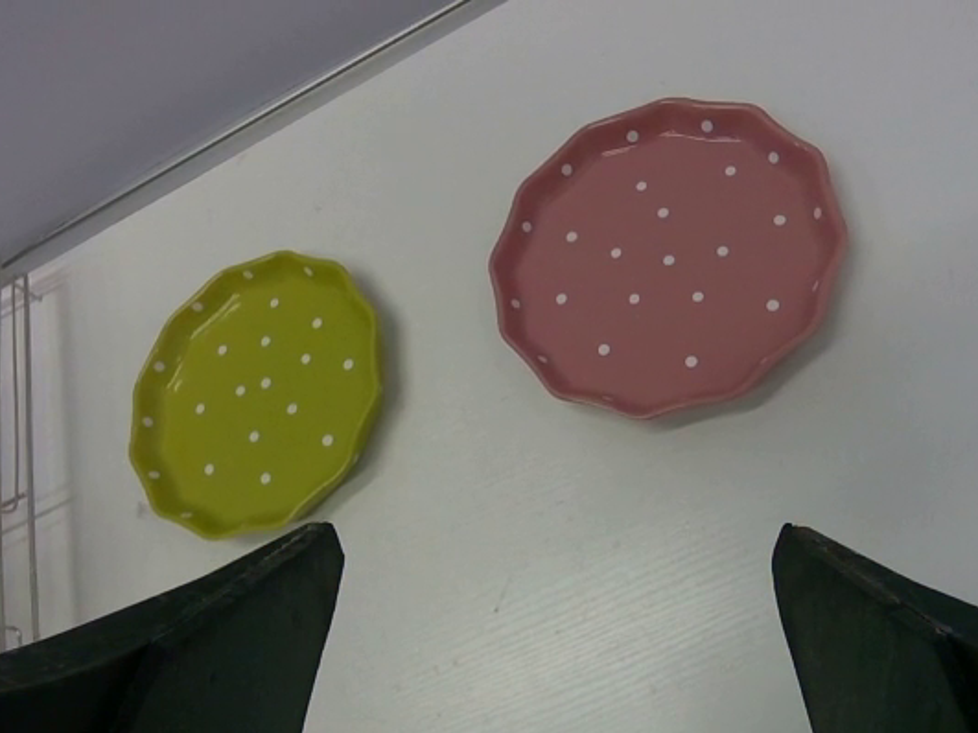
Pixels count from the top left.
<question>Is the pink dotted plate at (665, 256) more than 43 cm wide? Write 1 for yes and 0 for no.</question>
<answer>0</answer>
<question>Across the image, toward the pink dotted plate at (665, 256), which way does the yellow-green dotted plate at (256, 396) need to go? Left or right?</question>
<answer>right</answer>
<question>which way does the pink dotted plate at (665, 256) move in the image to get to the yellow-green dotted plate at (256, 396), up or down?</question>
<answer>down</answer>
